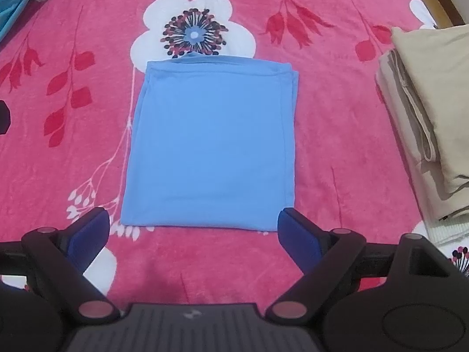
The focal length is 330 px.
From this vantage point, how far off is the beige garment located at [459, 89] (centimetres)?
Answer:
Around 33.6 centimetres.
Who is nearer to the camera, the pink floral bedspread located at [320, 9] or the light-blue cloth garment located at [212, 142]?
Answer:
The light-blue cloth garment, I think.
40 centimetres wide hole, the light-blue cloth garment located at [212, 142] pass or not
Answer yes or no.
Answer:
yes
